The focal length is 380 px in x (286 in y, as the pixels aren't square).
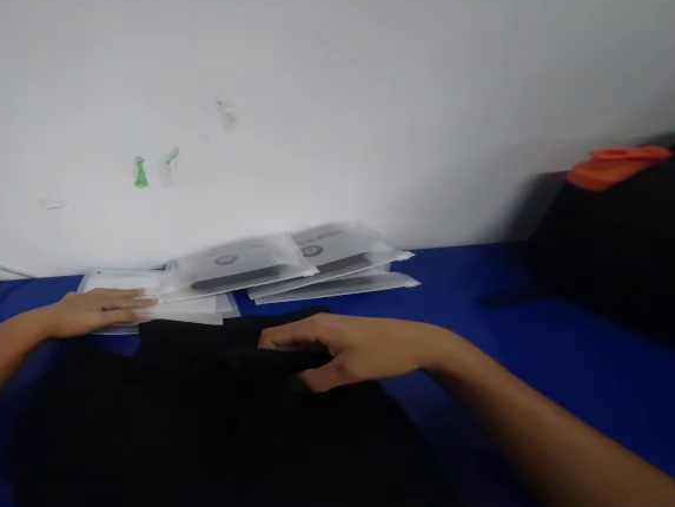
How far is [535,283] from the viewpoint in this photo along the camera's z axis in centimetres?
58.8

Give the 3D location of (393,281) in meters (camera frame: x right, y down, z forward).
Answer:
(0.061, 0.048, 0.535)

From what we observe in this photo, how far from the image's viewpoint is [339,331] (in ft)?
0.97

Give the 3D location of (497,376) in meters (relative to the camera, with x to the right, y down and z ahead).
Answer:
(0.095, 0.108, 0.305)

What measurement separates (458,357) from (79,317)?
31.1 centimetres

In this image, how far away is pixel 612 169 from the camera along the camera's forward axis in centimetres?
60.3

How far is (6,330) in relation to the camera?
0.854 ft

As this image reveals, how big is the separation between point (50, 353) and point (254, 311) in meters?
0.25

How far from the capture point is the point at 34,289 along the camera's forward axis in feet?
1.44

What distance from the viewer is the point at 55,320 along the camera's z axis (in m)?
0.29

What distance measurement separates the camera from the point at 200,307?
439mm

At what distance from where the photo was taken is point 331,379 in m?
0.29

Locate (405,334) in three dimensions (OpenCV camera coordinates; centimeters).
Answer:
(4.2, 7.6, 30.2)

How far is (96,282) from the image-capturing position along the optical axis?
0.45m

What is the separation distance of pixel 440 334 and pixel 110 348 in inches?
11.84

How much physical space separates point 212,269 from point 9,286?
322mm
